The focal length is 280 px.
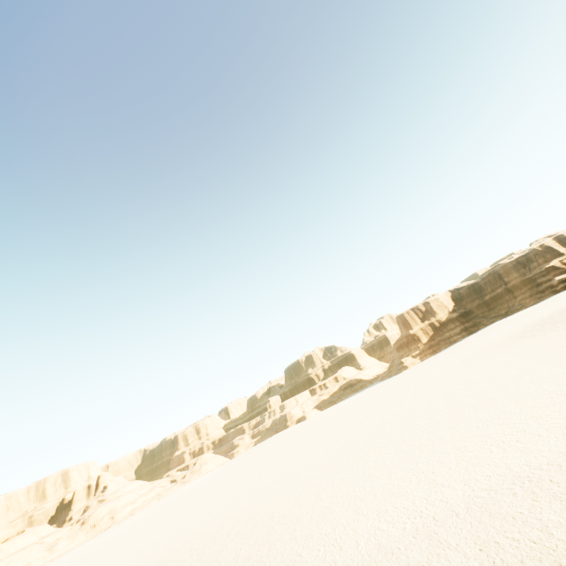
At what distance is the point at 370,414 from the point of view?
3812 centimetres

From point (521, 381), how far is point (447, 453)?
9.46m

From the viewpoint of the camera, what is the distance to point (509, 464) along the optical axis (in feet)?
33.8

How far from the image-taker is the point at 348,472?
1883cm

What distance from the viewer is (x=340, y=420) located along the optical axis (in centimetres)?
4759

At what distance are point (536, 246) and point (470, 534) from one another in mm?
91744

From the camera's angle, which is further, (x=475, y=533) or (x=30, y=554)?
(x=30, y=554)

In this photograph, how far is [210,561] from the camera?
16.0 metres

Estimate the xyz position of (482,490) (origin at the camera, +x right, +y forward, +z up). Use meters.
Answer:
(6.80, 9.65, -7.07)

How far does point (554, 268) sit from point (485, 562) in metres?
88.5

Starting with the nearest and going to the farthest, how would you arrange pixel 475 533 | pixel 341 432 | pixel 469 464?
1. pixel 475 533
2. pixel 469 464
3. pixel 341 432

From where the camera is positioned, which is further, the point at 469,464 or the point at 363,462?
the point at 363,462

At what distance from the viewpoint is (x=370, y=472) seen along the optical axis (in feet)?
54.6

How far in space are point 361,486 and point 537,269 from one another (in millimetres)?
85446

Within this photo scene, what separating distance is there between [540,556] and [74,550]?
83135mm

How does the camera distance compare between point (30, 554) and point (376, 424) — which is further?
point (30, 554)

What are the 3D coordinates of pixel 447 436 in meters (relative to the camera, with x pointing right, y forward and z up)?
(9.35, 16.05, -8.70)

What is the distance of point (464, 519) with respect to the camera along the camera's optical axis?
8.69 m

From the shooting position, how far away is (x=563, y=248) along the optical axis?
7131 cm

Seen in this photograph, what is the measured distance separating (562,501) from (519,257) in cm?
9180

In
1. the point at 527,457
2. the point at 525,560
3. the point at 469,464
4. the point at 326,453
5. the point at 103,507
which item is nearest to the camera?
the point at 525,560

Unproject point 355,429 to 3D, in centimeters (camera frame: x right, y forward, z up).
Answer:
(842, 3266, -1689)

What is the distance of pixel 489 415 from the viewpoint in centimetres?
1598
